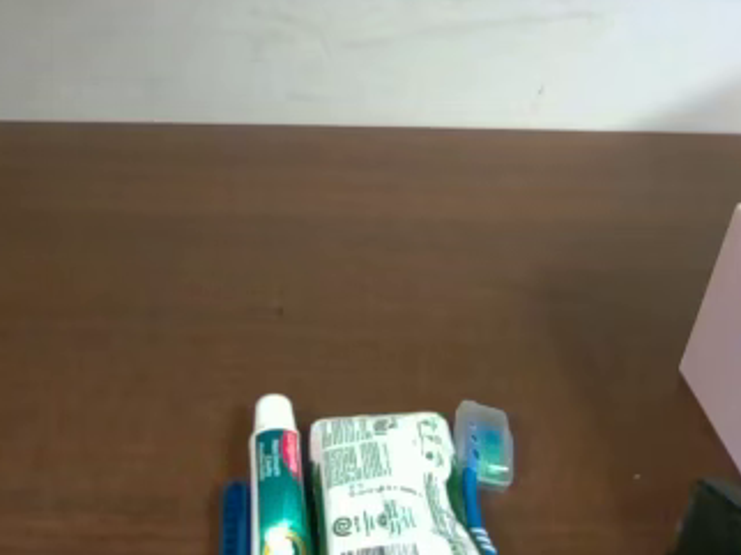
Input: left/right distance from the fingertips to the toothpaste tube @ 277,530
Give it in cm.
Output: 1.5 cm to the left.
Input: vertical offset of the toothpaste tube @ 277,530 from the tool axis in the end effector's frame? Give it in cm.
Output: 13.2 cm down.
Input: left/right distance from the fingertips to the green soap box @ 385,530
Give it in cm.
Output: 2.2 cm to the right.
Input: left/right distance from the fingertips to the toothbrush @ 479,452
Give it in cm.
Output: 6.6 cm to the right.
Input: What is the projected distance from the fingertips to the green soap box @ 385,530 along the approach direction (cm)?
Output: About 11.4 cm.
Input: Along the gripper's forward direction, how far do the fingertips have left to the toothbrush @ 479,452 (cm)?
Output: About 17.1 cm.
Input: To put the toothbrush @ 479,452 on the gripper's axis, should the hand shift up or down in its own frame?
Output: Down.
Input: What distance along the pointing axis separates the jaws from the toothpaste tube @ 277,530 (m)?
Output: About 0.126 m.
